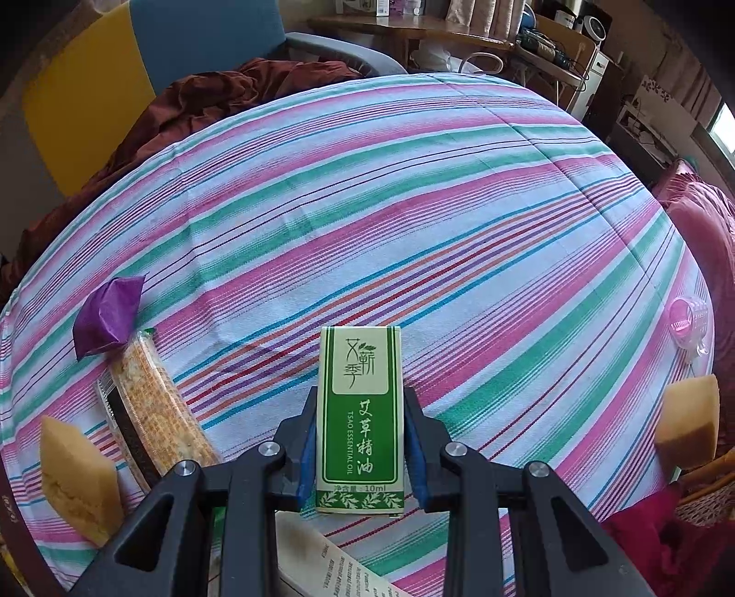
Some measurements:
The distance between the lens and the point at (375, 190) is seven inches.
Taking the point at (134, 409) as the reference, the point at (498, 140) is farther away by four inches.
For the point at (511, 408) versus the point at (252, 154), closer to the camera is the point at (511, 408).
